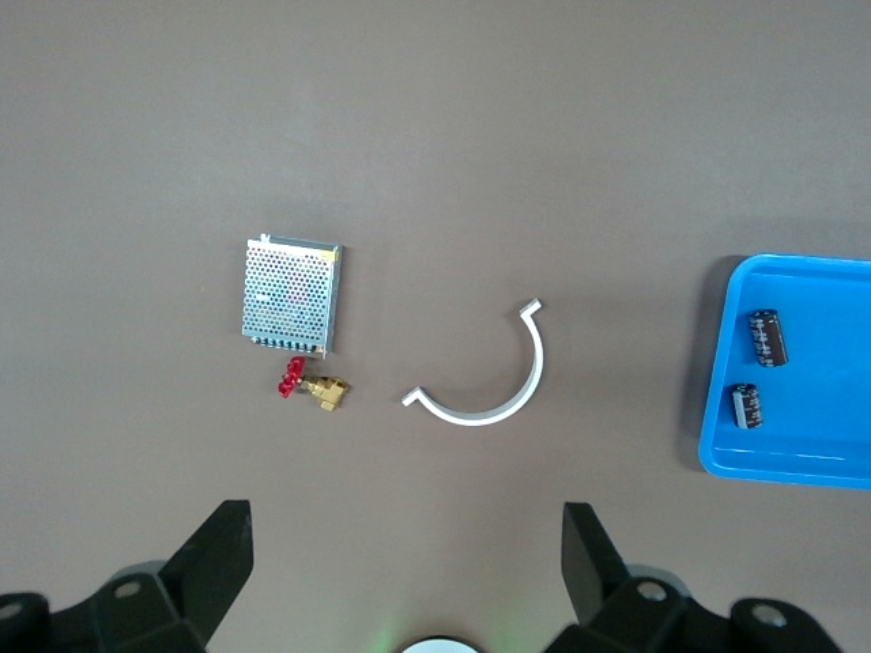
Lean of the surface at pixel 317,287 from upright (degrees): 88
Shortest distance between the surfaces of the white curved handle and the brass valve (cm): 6
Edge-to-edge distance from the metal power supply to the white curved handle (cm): 10
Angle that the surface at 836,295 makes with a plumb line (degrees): 90
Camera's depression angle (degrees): 79
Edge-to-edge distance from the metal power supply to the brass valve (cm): 3
